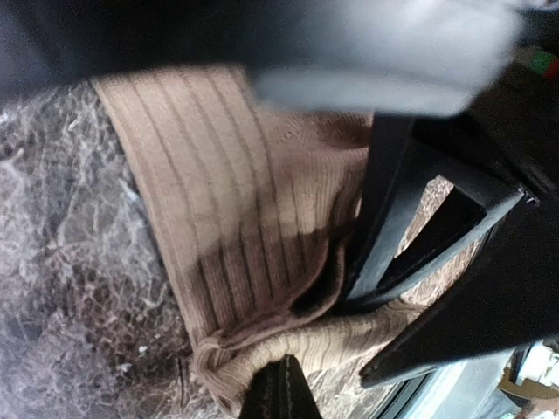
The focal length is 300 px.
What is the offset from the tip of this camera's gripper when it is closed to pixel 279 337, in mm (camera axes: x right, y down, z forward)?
(0, -16, -8)

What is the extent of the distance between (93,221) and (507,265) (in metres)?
0.085

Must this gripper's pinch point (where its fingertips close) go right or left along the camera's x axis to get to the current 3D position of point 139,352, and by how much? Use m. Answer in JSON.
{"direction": "left", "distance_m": 0.040}

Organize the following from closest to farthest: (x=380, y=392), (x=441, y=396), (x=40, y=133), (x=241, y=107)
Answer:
(x=40, y=133), (x=241, y=107), (x=380, y=392), (x=441, y=396)

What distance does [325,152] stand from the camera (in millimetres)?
86

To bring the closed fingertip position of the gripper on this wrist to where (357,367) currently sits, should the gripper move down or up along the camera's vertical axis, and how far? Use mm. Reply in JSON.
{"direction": "down", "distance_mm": 20}

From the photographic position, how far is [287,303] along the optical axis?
0.284 feet

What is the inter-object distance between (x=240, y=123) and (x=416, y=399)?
22.5 centimetres

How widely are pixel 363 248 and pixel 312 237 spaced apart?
0.052ft

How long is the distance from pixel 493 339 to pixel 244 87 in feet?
0.259

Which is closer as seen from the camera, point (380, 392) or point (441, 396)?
point (380, 392)

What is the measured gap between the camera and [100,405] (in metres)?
0.068

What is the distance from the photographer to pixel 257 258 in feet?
0.272

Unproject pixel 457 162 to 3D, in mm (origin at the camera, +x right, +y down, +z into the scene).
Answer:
(49, -12, 68)

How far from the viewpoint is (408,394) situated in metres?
0.167

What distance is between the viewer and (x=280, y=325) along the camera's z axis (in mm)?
84

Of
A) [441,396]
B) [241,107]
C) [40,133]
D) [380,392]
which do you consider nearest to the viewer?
[40,133]

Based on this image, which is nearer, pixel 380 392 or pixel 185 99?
pixel 185 99

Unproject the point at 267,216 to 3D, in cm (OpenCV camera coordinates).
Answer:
(-0.1, 0.2, 8.3)

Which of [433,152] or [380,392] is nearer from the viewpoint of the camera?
[433,152]

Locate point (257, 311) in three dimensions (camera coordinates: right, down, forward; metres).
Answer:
(-0.004, 0.029, 0.084)

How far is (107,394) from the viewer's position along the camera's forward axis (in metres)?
0.069

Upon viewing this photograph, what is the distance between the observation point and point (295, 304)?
8.7 cm

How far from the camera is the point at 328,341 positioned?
0.317ft

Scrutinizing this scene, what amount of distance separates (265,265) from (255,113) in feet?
0.138

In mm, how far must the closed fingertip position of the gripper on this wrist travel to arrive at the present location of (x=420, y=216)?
91
